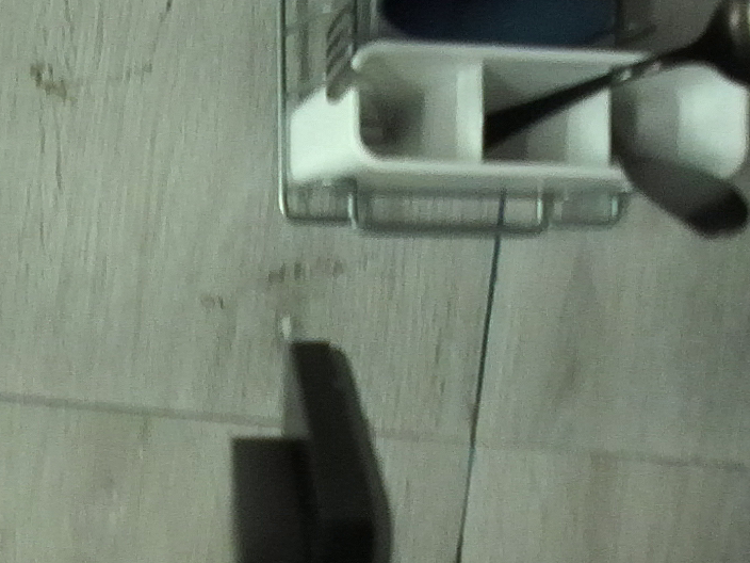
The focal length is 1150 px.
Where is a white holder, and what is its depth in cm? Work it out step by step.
Position in the image: (388, 137)
Edges: (287, 125), (747, 145)
Size in the image = √((747 − 287)² + (145 − 125)²) = 460 px
True size ≈ 17.9 cm
Depth = focal length × true size ÷ size in the image = 1150 × 17.9 ÷ 460 = 44.8 cm
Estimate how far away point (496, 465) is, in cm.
52.6
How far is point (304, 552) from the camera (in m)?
0.116
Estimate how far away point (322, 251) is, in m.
0.503
